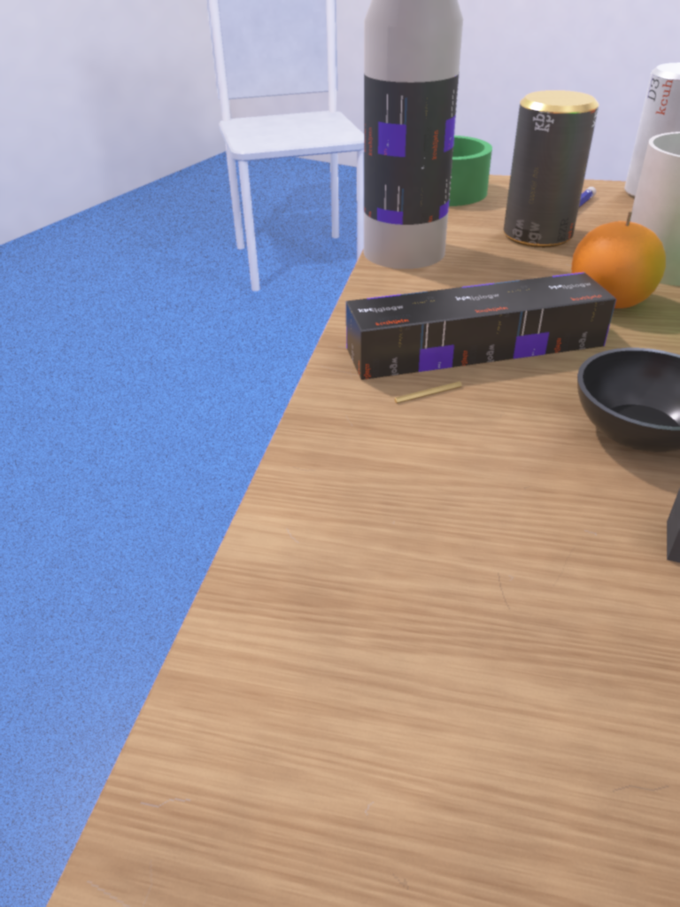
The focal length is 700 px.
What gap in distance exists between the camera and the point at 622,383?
0.45m

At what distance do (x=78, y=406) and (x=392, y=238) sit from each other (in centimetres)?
148.5

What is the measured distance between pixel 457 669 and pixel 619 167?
10.061 ft

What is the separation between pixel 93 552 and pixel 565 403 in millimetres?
1234

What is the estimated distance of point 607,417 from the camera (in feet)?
1.29

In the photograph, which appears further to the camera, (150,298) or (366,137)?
(150,298)

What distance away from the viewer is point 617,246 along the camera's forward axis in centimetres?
51.6

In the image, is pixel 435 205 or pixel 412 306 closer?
pixel 412 306

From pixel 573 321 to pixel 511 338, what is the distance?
0.05 metres

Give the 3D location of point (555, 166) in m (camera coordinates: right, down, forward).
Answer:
(0.187, -0.248, 0.605)

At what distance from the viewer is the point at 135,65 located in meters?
3.07

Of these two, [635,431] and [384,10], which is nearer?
[635,431]

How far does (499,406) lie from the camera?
45.6cm

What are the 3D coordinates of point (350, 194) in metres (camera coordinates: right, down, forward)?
(0.046, -1.176, 3.169)

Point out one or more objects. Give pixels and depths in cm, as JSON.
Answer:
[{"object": "box", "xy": [476, 324], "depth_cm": 47.5}]

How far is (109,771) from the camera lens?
1.10 m

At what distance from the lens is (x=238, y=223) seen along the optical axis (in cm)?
264.2

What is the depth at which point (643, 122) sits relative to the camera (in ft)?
2.34
